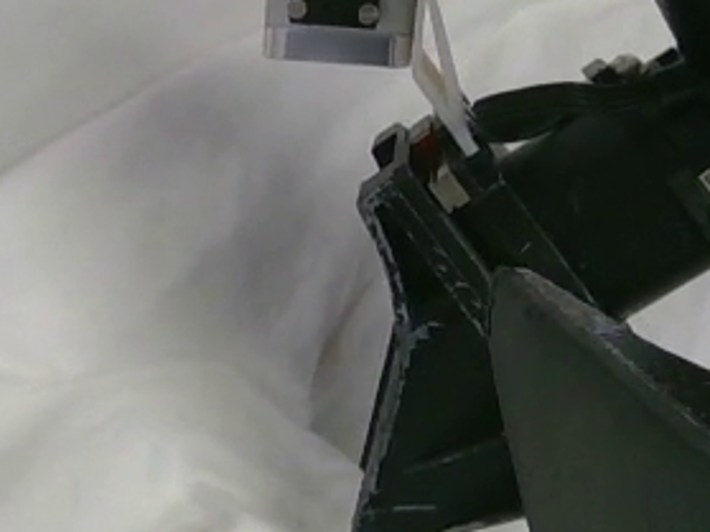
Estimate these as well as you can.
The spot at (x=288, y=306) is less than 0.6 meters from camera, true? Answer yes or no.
yes
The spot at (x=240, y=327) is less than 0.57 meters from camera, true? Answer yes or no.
yes
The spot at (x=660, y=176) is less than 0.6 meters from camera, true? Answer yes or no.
yes
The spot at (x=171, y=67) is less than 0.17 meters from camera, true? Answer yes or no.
no
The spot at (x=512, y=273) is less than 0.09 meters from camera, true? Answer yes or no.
no
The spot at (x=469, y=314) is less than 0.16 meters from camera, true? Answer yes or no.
no
